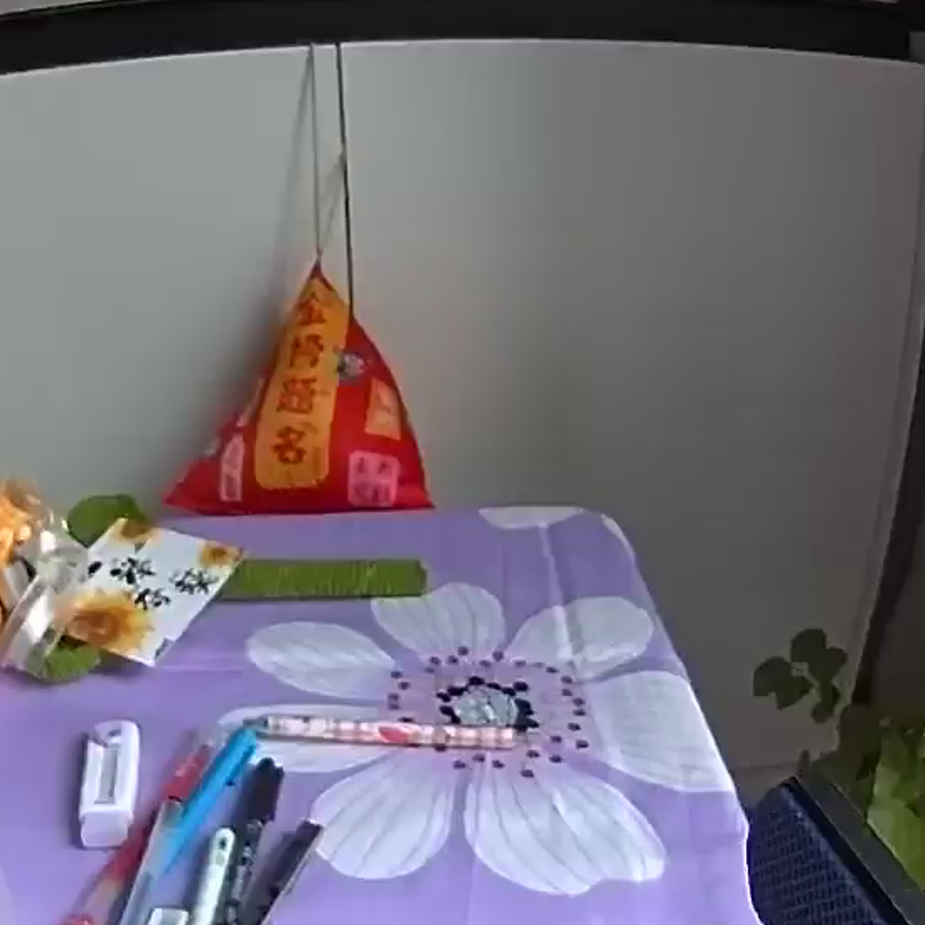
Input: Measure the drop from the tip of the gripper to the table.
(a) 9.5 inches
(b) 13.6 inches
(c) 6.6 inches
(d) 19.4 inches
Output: a
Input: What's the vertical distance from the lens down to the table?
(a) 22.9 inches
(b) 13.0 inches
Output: b
